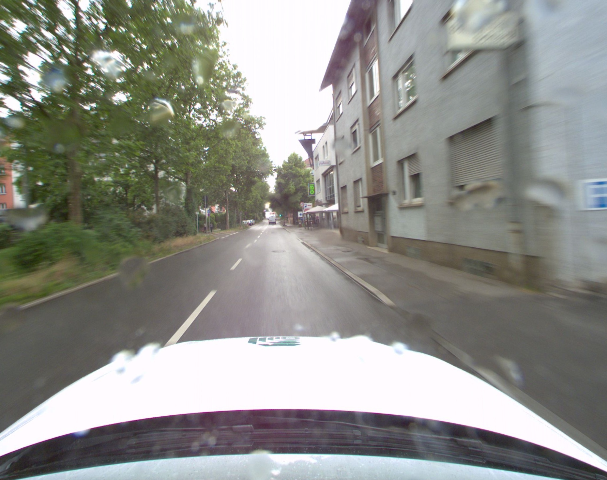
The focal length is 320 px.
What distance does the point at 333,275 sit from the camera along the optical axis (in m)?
8.44

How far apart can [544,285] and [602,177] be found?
6.72 feet

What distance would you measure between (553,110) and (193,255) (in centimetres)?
1244

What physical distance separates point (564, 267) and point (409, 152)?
18.1 ft

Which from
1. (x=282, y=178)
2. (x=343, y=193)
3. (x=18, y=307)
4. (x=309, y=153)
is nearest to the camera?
(x=18, y=307)

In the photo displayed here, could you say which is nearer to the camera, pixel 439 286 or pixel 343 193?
pixel 439 286

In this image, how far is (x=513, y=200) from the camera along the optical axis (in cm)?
617

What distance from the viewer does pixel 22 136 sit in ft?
27.8

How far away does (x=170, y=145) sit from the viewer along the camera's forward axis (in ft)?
44.7

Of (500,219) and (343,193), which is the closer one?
(500,219)

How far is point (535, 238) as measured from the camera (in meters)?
5.84

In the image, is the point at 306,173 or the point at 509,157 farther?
the point at 306,173

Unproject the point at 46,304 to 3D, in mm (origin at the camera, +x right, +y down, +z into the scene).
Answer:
(-5086, 1265, 5834)

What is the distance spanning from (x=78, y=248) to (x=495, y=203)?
10.1 meters

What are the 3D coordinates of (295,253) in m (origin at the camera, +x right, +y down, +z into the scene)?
(-0.44, 0.55, 13.88)

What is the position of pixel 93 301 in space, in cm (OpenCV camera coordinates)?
(-431, 124, 612)

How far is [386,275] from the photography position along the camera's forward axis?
7831mm

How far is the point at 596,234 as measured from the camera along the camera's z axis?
19.4 ft

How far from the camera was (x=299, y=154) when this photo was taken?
62563 mm

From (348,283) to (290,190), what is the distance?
5306cm

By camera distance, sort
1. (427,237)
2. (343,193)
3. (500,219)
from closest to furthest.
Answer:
1. (500,219)
2. (427,237)
3. (343,193)

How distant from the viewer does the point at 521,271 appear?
6284 millimetres

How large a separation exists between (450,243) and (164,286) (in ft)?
23.4
